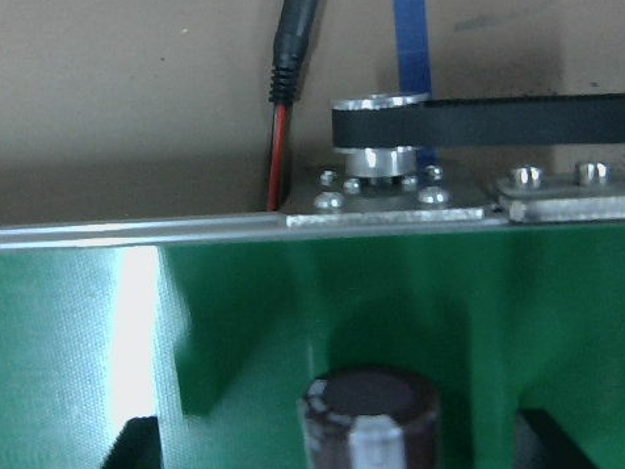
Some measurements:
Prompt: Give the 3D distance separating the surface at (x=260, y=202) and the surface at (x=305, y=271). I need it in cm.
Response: About 7cm

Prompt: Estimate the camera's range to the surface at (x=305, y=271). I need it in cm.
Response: About 14cm

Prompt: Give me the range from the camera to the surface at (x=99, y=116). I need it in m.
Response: About 0.21m

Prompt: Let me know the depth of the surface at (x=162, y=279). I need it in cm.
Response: About 15cm

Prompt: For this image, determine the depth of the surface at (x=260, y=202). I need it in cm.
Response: About 21cm

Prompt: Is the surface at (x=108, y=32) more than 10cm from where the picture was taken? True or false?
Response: True

